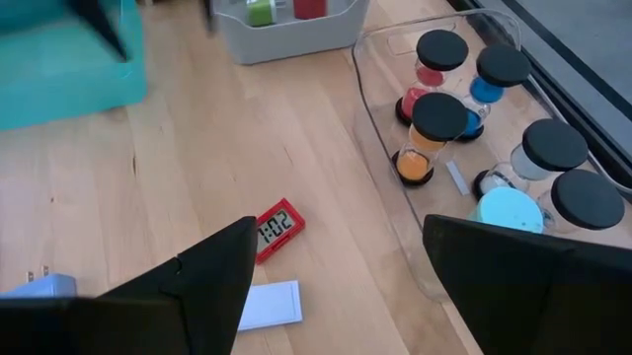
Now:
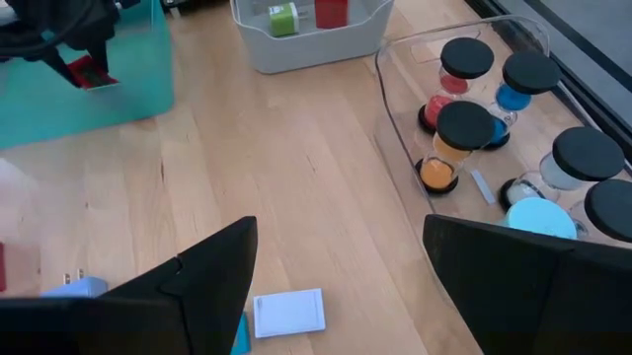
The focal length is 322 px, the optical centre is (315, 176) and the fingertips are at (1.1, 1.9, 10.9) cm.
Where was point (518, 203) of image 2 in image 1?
[490, 193]
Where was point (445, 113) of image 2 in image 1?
[421, 105]
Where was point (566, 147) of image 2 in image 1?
[535, 139]
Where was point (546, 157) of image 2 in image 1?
[516, 148]
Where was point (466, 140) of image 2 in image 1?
[441, 132]
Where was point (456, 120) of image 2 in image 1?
[432, 112]
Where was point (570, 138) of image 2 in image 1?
[539, 130]
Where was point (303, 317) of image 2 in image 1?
[280, 309]
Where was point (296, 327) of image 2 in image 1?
[274, 320]
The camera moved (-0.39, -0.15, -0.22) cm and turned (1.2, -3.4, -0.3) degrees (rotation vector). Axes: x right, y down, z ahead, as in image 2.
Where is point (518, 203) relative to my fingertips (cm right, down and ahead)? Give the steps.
In image 1: (490, 193)
Lens distortion: small
Without the rotation = (490, 193) rotated by (-1.2, 3.4, 0.3) degrees = (516, 201)
Shift in x = 516 − 518 = -2 px, too small to triangulate
Estimated depth ≈ 22.8 cm
Right of the camera ≈ 14.6 cm
Down from the camera ≈ 2.0 cm
From the fingertips = (right, down, depth) − fingertips = (14.6, 2.0, 22.8) − (1.1, 1.9, 10.9) = (13.5, 0.1, 11.9) cm
Between the fingers? no
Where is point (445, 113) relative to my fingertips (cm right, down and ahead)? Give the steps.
In image 1: (421, 105)
Lens distortion: small
Without the rotation = (421, 105) rotated by (-1.2, 3.4, 0.3) degrees = (442, 111)
Shift in x = 442 − 445 = -3 px, too small to triangulate
Estimated depth ≈ 26.5 cm
Right of the camera = (x − centre x) × depth ÷ focal length = (445 − 315) × 26.5 ÷ 322 = 10.7 cm
Down from the camera = (y − centre y) × depth ÷ focal length = (113 − 176) × 26.5 ÷ 322 = -5.2 cm
From the fingertips = (right, down, depth) − fingertips = (10.7, -5.2, 26.5) − (1.1, 1.9, 10.9) = (9.6, -7.1, 15.6) cm
Between the fingers? no
